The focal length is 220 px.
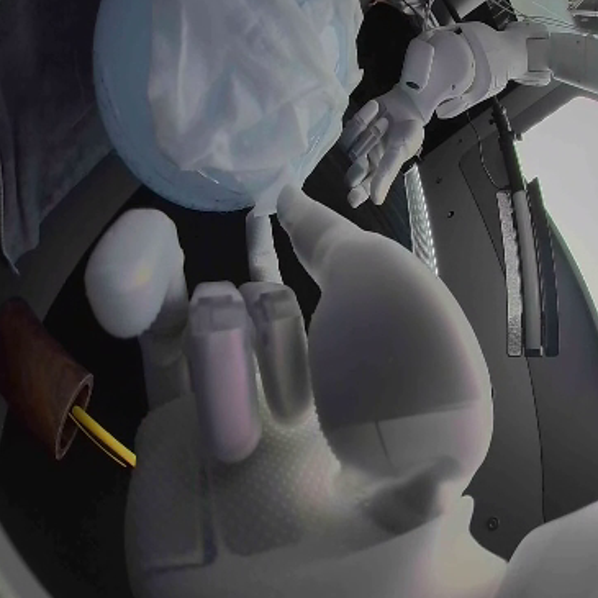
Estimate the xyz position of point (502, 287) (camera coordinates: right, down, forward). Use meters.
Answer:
(1.578, -0.015, 1.270)

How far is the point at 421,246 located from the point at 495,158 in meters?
1.192

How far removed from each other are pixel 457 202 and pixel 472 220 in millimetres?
300

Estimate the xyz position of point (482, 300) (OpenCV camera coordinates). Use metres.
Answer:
(1.467, 0.059, 1.399)

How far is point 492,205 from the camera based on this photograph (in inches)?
59.37

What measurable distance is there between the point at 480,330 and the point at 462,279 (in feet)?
1.442

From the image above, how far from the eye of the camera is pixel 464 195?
1.822 metres

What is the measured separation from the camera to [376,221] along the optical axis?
5.261ft

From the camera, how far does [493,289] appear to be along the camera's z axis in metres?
1.331

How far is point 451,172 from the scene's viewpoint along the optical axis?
205.9 centimetres

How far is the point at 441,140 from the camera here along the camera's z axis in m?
2.311

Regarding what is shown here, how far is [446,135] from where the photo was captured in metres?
2.233

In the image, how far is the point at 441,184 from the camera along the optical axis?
7.059 ft

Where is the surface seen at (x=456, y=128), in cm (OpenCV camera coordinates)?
(212.8, -179.9, 211.4)

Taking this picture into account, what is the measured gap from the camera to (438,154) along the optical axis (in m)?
2.333
